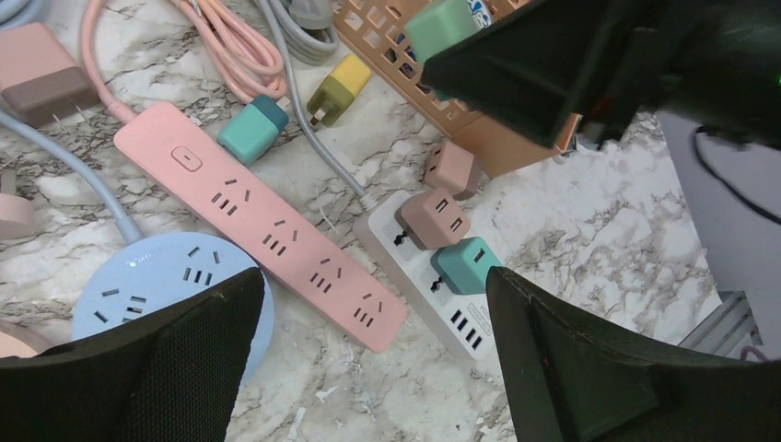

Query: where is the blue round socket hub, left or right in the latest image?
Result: left
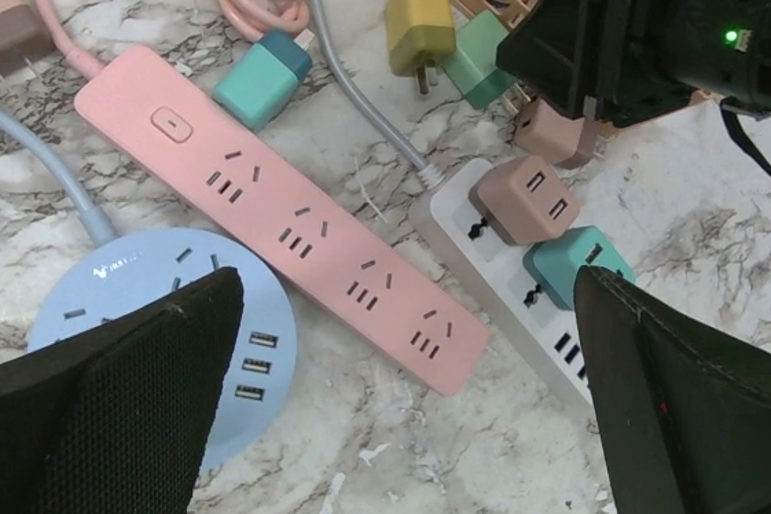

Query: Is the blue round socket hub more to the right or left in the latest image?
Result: left
